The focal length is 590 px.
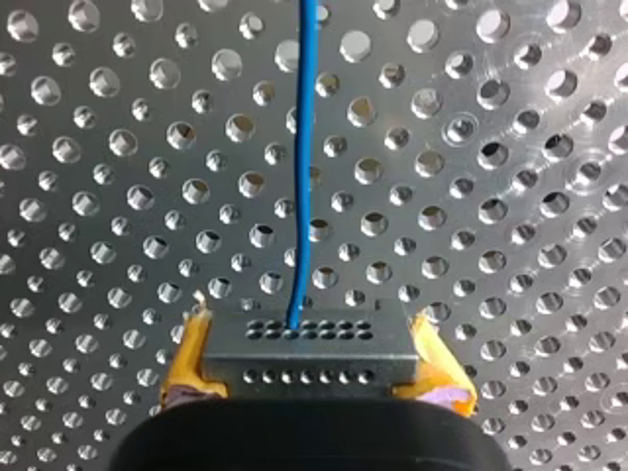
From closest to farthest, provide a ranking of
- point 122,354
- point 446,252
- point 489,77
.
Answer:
point 489,77, point 446,252, point 122,354

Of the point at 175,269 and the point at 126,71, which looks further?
the point at 175,269

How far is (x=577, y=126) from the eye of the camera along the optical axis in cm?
19.0

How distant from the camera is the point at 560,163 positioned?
0.196 meters

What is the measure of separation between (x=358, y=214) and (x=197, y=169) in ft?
0.189

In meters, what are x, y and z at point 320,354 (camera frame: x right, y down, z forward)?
(0.001, 0.023, 0.114)

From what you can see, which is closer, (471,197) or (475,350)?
(471,197)

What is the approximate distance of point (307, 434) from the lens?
0.076 m

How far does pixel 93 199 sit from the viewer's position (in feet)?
0.697

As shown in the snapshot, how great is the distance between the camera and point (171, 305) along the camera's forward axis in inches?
8.96

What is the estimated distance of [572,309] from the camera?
0.727ft

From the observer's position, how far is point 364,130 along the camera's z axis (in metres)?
0.193

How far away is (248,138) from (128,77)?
4.2 centimetres

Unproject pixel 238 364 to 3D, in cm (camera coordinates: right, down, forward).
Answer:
(-1.5, 2.5, 11.4)

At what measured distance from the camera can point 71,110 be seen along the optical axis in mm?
193

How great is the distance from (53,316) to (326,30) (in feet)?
0.498

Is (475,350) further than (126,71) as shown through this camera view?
Yes

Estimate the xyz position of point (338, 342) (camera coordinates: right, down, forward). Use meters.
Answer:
(0.005, 0.021, 0.117)

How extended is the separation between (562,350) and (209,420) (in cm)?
18.9

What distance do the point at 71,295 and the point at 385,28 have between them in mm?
152

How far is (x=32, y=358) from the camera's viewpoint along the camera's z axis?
24.2cm

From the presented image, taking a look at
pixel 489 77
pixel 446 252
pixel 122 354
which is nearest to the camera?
pixel 489 77

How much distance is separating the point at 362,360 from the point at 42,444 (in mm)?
215
